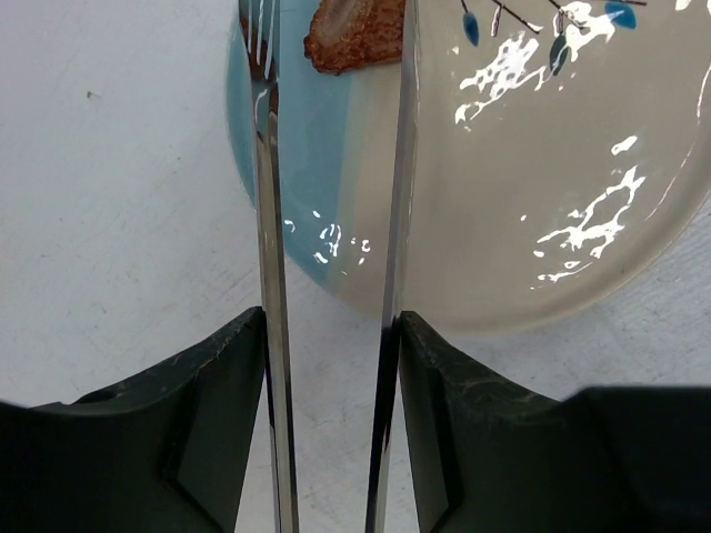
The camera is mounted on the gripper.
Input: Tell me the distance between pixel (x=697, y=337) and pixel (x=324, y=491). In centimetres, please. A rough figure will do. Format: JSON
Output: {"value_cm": 23}
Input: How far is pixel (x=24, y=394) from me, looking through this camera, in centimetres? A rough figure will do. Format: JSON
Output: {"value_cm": 37}
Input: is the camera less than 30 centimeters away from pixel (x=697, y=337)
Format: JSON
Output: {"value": true}
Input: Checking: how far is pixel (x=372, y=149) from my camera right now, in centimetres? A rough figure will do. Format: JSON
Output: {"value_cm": 20}
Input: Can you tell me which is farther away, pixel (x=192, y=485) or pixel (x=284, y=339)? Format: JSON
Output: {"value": "pixel (x=284, y=339)"}
